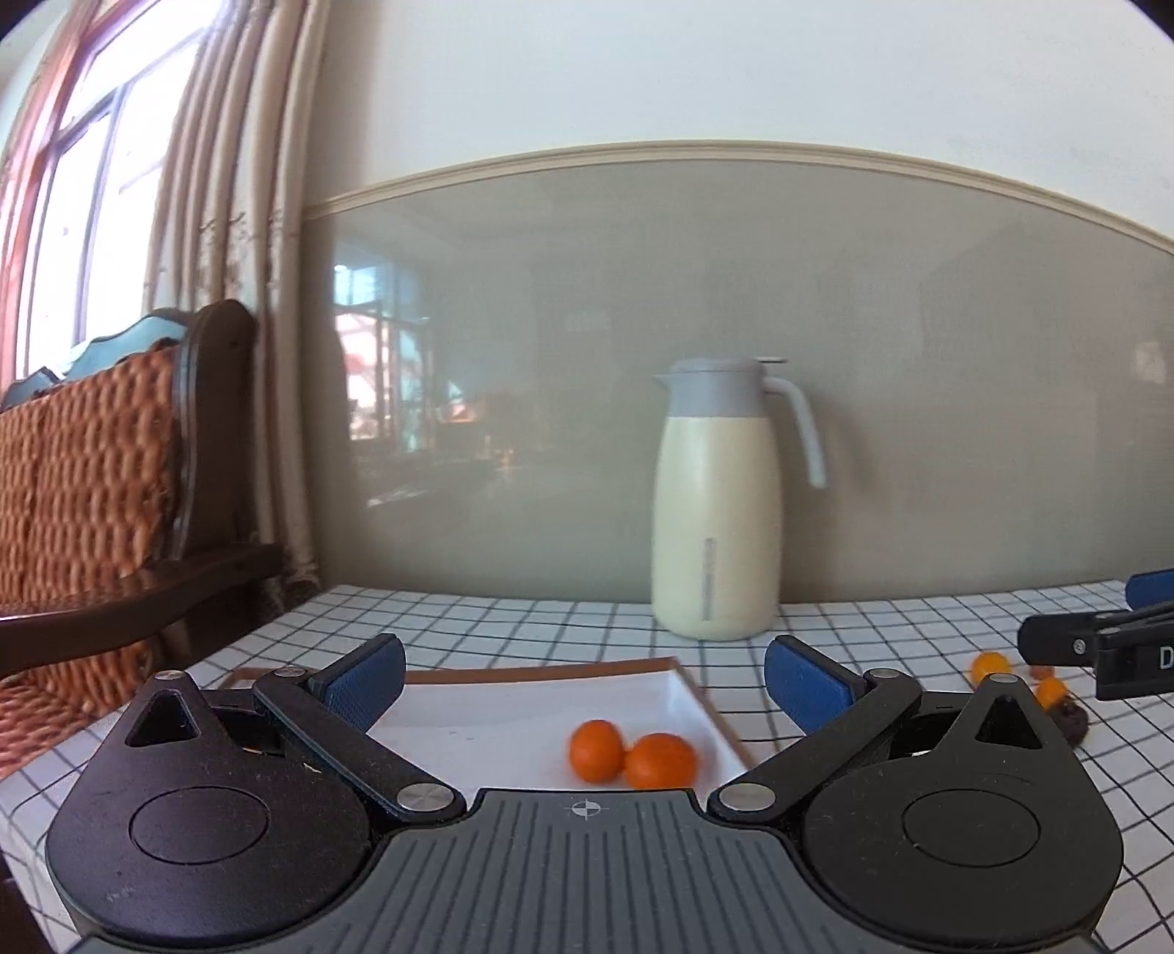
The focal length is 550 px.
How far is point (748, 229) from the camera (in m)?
0.579
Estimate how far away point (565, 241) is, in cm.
61.9
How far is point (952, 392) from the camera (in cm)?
56.2
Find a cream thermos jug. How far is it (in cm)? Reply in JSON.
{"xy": [719, 485], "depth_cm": 49.4}
